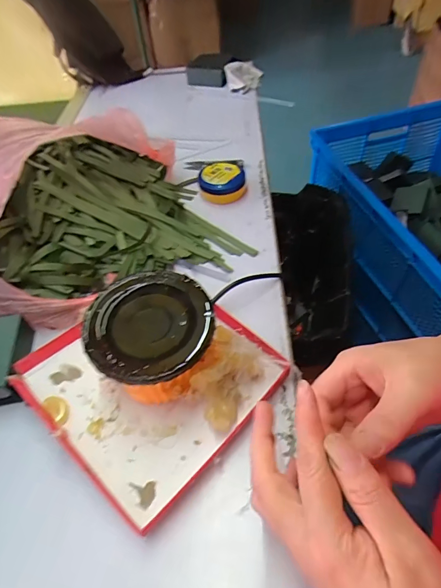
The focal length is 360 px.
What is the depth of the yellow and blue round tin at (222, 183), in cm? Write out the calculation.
Edge pixels: (197, 182), (246, 182)
True size ≈ 7.5 cm
Apparent size = 246 − 197 = 49 px
Depth = focal length × true size / apparent size = 360 × 7.5 / 49 = 55.1 cm
